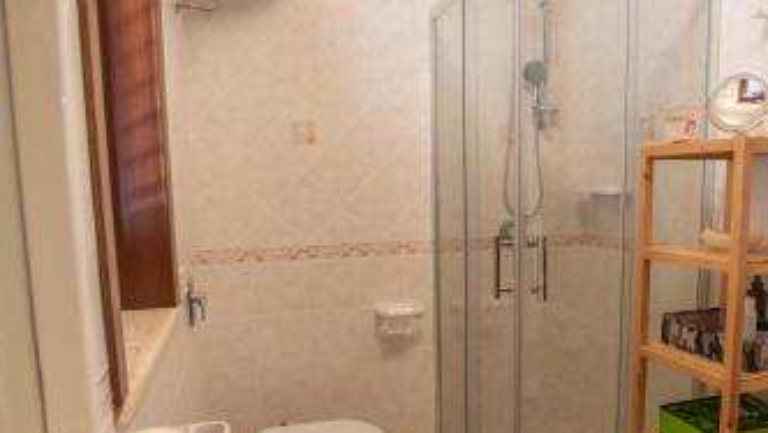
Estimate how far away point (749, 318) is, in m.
1.512
